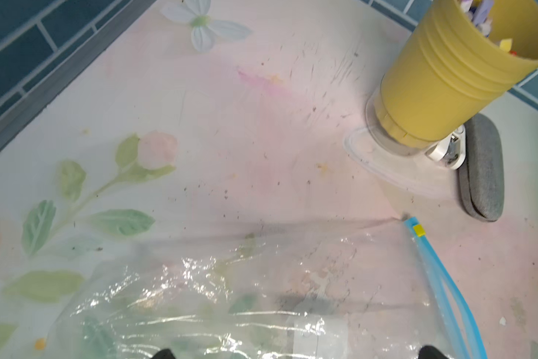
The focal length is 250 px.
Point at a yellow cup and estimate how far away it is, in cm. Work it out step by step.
Pixel: (450, 72)
Endpoints: (423, 17), (488, 103)
Span in the image = sqrt((488 - 423)**2 + (103 - 17)**2) = 108 px
Real span ~ 10.1 cm
Depth = focal length * real span / span in the image = 250 * 10.1 / 108 = 23.4 cm
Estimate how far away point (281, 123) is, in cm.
32.2
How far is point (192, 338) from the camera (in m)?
0.22
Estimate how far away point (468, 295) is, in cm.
31.1
